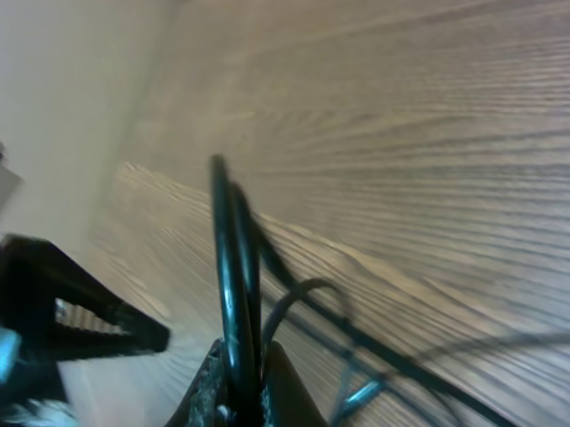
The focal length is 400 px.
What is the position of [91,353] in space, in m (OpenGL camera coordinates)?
(-0.097, -0.070, -0.193)

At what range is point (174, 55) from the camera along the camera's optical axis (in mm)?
807

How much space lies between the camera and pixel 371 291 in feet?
1.02

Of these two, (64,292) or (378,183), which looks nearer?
(64,292)

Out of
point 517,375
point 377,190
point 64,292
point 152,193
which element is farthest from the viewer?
point 152,193

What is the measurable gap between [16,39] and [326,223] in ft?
2.29

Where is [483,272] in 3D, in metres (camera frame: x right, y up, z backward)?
(0.123, -0.037, -0.256)

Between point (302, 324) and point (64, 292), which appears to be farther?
point (302, 324)

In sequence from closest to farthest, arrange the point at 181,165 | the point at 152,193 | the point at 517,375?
the point at 517,375, the point at 181,165, the point at 152,193

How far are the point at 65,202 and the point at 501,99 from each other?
0.81 metres

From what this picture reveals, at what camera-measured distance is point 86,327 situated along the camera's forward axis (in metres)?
0.20

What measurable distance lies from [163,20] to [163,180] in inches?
16.22

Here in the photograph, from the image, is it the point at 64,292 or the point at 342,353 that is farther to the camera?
the point at 342,353

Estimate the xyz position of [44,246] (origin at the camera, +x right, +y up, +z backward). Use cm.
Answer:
(-11.1, -1.5, -17.7)

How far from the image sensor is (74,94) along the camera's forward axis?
0.77m

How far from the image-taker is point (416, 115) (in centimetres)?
32.9

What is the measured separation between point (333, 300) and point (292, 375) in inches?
10.37

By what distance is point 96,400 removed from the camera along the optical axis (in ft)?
1.94

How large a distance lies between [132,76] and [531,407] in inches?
34.18

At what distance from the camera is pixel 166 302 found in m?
0.53

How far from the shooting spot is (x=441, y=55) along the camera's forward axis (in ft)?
1.08

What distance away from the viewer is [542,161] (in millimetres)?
252

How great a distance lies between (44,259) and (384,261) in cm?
22.9
